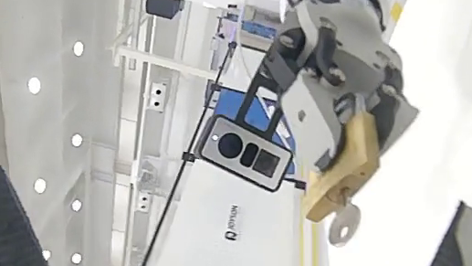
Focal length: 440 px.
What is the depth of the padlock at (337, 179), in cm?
19.1
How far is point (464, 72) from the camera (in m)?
0.435
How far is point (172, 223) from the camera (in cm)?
315.3
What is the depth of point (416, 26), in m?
0.593
